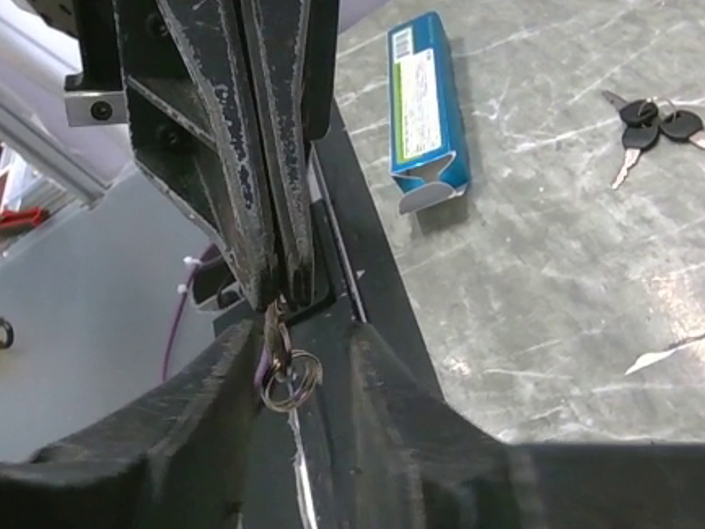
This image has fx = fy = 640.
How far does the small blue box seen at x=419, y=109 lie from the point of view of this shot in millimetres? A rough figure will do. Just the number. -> 510
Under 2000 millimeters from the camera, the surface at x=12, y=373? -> yes
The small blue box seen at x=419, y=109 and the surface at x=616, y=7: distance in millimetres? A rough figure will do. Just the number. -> 179
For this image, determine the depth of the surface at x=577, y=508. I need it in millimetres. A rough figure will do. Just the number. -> 32
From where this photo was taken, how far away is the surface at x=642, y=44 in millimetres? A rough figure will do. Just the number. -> 481
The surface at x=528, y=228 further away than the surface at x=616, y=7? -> no
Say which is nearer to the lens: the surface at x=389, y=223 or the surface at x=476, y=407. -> surface at x=476, y=407
